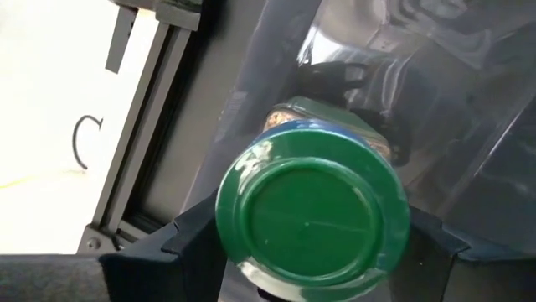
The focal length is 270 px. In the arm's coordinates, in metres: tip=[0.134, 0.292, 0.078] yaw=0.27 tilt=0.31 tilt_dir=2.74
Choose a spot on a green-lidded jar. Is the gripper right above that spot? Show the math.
Green-lidded jar: pixel (311, 220)
Where the gripper would land: (295, 201)
Error right in the image ~ 0.011 m
Error up in the image ~ 0.008 m, ignoring height (the point only appears below the landing spot because of the viewpoint)
Image right, in the arm's axes = (cos(yaw), sin(yaw)) = (cos(0.27), sin(0.27)) = (0.964, 0.267)
Image up, in the arm's axes = (-sin(yaw), cos(yaw)) = (-0.267, 0.964)
Move = error right * image right + error up * image up = 0.011 * (0.964, 0.267) + 0.008 * (-0.267, 0.964) = (0.008, 0.011) m
Goal = tip + move = (0.134, 0.292) + (0.008, 0.011) = (0.142, 0.303) m
Length of the move = sqrt(0.008**2 + 0.011**2) = 0.014 m
Lined up (within 0.02 m)? 0.014 < 0.02, so yes
